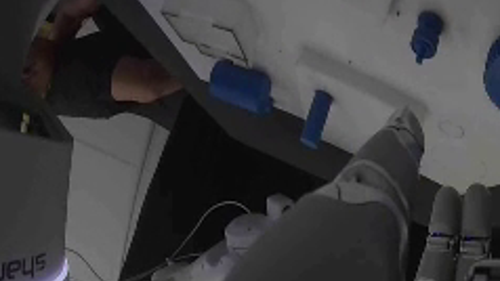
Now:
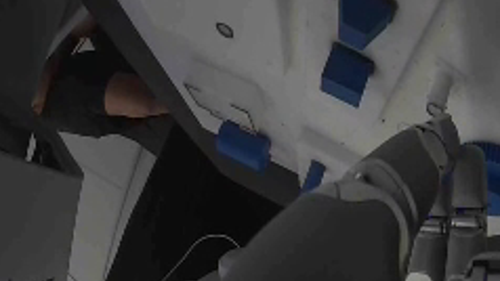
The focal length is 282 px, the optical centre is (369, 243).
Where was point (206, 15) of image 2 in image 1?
out of view
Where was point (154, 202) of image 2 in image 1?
[169, 176]
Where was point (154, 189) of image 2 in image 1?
[168, 164]
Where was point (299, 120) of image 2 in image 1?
[296, 38]
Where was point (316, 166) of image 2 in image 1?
[321, 97]
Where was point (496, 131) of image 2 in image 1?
out of view
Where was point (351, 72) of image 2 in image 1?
out of view
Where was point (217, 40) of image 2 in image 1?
out of view
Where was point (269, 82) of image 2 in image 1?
out of view
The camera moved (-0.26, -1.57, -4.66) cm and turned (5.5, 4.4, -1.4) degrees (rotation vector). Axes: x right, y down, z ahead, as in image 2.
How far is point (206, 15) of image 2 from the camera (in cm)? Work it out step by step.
In image 1: out of view, so can't triangulate
Depth by eye ≈ 12.6 cm
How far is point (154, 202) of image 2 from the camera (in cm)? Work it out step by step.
In image 1: (169, 176)
Lens distortion: too large to triangulate
Depth by eye ≈ 127.7 cm
